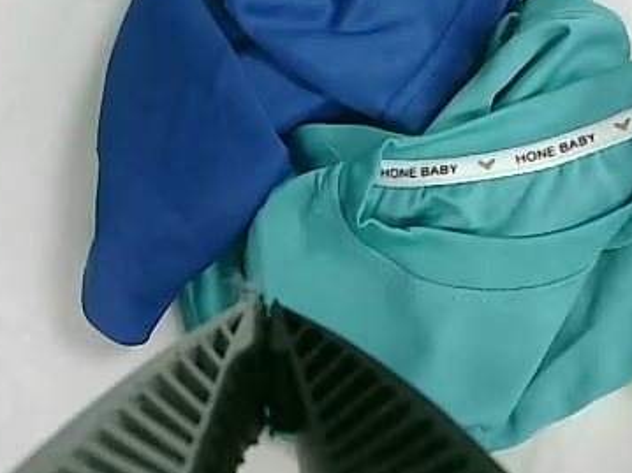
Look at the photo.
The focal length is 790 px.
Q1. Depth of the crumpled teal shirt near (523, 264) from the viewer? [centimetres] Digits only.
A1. 27.7

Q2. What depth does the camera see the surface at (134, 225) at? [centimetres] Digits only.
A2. 32.0

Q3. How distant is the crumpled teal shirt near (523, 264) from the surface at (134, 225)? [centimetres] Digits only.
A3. 15.2

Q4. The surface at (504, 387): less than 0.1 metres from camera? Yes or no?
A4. no

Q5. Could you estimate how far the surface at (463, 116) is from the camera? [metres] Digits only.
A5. 0.285

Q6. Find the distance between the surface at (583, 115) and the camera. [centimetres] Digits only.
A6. 27.7

